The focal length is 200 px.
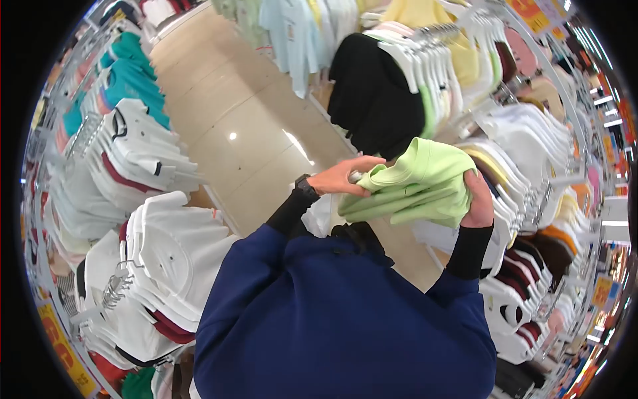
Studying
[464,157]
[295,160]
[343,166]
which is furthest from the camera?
[295,160]

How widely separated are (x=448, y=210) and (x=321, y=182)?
0.794 feet

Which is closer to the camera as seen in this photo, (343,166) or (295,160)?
(343,166)

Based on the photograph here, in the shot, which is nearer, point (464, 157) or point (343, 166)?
point (464, 157)

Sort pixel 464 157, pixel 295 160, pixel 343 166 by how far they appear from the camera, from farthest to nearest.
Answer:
pixel 295 160, pixel 343 166, pixel 464 157

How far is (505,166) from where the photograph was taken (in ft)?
1.597

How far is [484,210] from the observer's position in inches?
8.54

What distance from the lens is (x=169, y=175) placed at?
0.611 metres

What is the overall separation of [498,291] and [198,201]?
1.891 m

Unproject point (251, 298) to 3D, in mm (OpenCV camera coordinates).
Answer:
(-134, 149, 289)

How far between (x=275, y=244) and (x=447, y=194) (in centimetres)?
33.1

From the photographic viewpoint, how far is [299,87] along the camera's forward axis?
3.111 feet

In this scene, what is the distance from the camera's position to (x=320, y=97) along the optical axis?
122.5 centimetres

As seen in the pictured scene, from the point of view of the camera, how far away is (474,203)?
22.7cm

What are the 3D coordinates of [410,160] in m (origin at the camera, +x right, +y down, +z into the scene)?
(0.087, -0.052, 0.217)

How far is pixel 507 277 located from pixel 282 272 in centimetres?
83.1

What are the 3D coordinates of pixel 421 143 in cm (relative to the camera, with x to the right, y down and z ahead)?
(9.9, -7.2, 20.8)

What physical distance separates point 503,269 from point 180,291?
1107mm

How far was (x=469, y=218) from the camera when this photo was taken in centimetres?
25.7

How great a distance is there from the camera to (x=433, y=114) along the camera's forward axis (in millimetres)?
492

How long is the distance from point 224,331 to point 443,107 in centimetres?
72.2

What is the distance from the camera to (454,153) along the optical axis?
8.16 inches

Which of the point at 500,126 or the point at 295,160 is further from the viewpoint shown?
the point at 295,160
